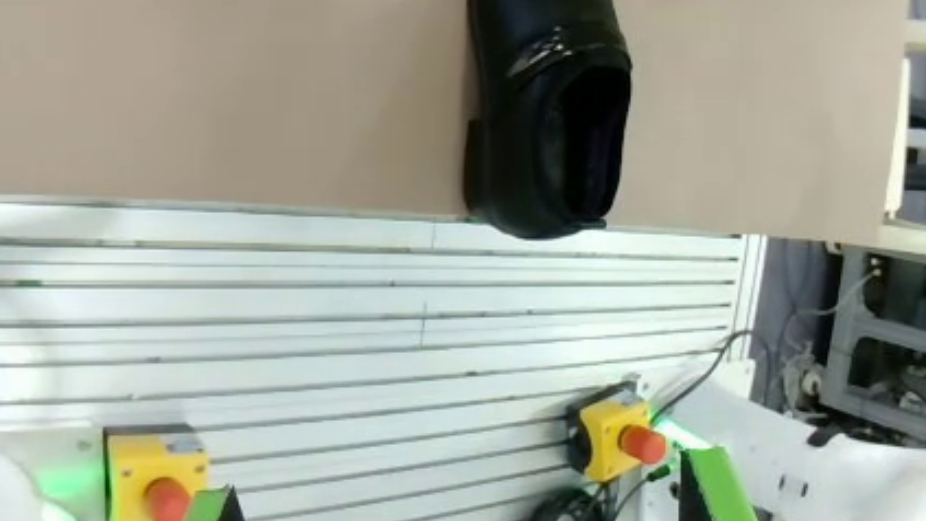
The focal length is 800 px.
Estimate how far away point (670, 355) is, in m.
0.937
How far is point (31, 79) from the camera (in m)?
0.379
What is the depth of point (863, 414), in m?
2.415
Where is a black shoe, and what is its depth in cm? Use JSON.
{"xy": [548, 42], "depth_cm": 48.1}
